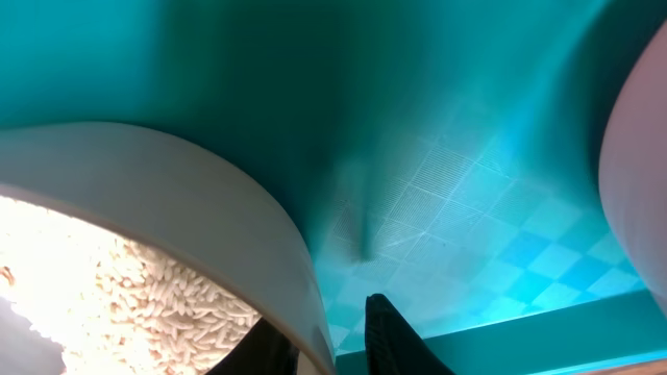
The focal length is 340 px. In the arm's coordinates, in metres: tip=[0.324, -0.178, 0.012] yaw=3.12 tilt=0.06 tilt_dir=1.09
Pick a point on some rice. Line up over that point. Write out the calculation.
Rice: pixel (140, 318)
Spot straight below the gripper: (332, 270)
Error right in the picture ≈ -0.058 m
Error up in the picture ≈ -0.007 m
Picture right, in the arm's axes = (cos(yaw), sin(yaw)) = (cos(3.12), sin(3.12)) = (-1.000, 0.022)
Picture up, in the arm's axes = (-sin(yaw), cos(yaw)) = (-0.022, -1.000)
Move = error right × picture right + error up × picture up = -0.058 × (-1.000, 0.022) + (-0.007) × (-0.022, -1.000) = (0.058, 0.006) m
Goal = tip + move = (0.324, -0.178) + (0.058, 0.006) = (0.382, -0.172) m
Distance to move = √(0.058² + 0.006²) = 0.058 m
Lined up to begin with (within 0.02 m)? 0.058 ≥ 0.02, so no
